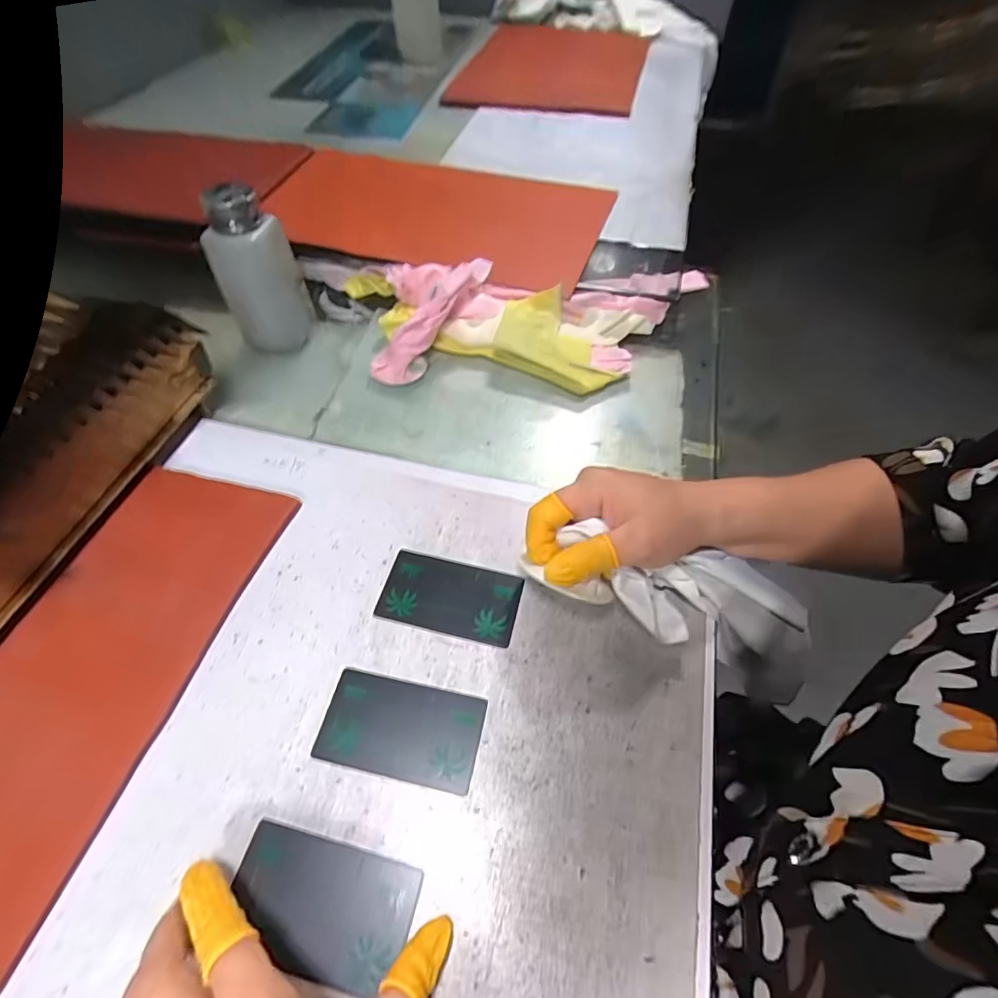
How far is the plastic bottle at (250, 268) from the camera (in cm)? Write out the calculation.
Edge pixels: (218, 184), (291, 352)
Real span: about 15.4 cm
Span in pixels = sqrt((291 - 218)^2 + (352 - 184)^2) = 183 px
Focal length: about 510 px
Depth = focal length * real span / span in pixels = 510 * 15.4 / 183 = 42.9 cm
